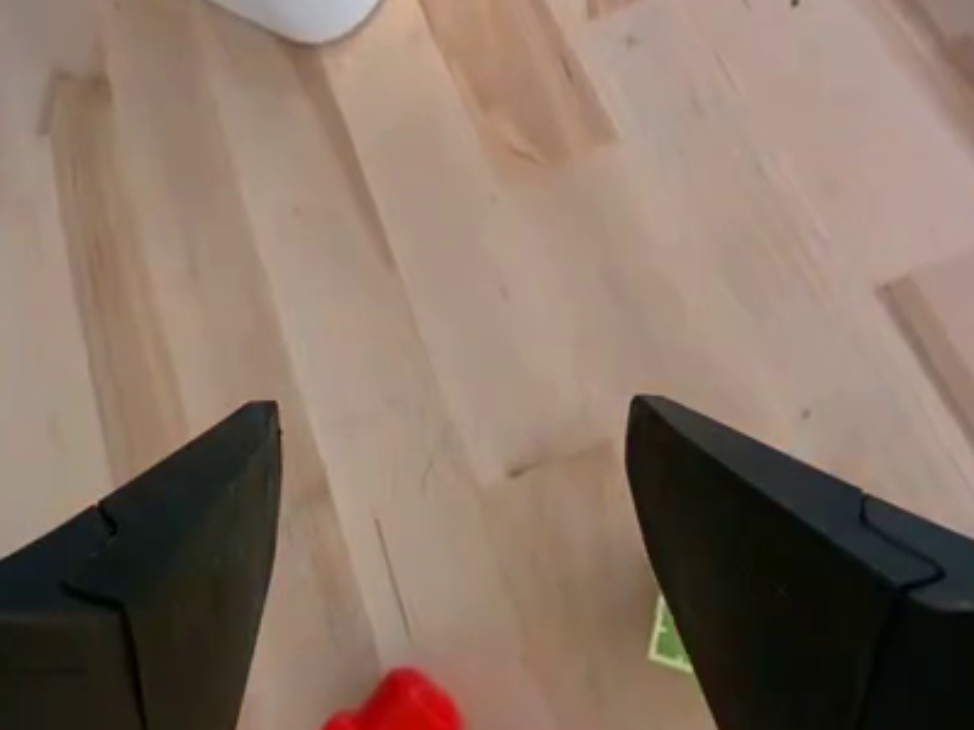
The depth at the red block located at (389, 714) is 212mm.
The up/down offset of the red block located at (389, 714) from the tool axis, in the end effector's frame, is 121mm down.
With respect to the fingers, the red block located at (389, 714) is located on the left.
